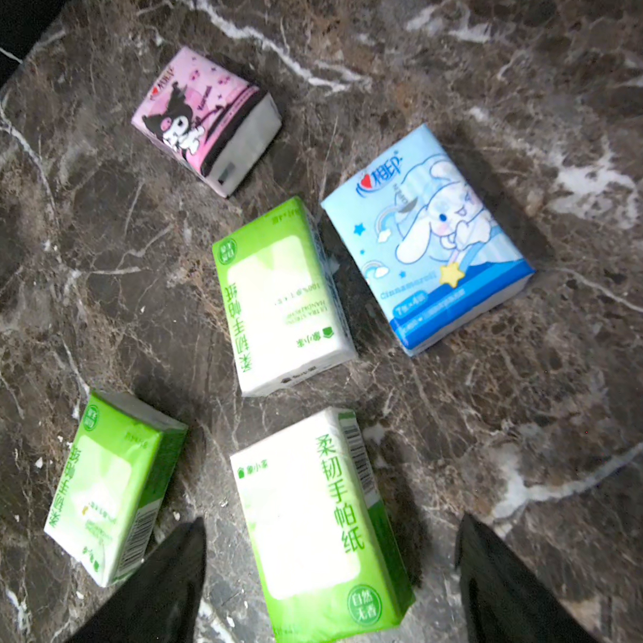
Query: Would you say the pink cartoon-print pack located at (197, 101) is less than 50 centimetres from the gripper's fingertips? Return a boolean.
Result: True
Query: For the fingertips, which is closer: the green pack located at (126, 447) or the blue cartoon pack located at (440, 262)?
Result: blue cartoon pack
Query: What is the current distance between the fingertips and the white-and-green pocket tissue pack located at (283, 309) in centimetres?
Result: 8.7
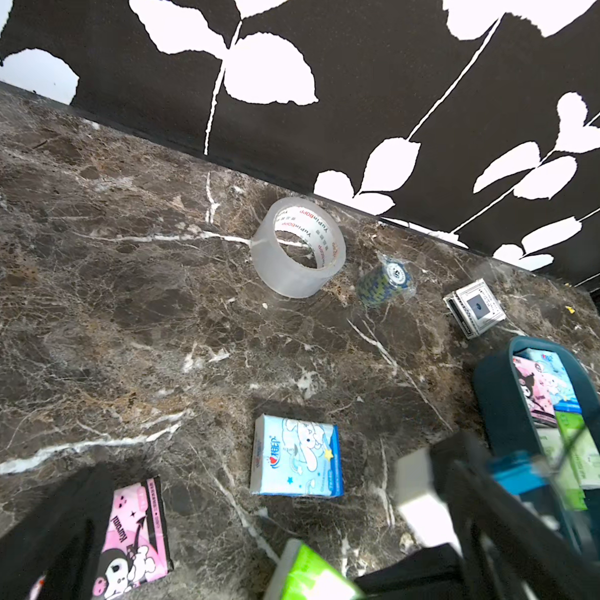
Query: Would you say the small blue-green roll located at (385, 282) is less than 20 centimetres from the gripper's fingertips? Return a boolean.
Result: False
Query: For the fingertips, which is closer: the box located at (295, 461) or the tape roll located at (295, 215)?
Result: box
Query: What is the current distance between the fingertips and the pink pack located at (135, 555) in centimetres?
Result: 16.9
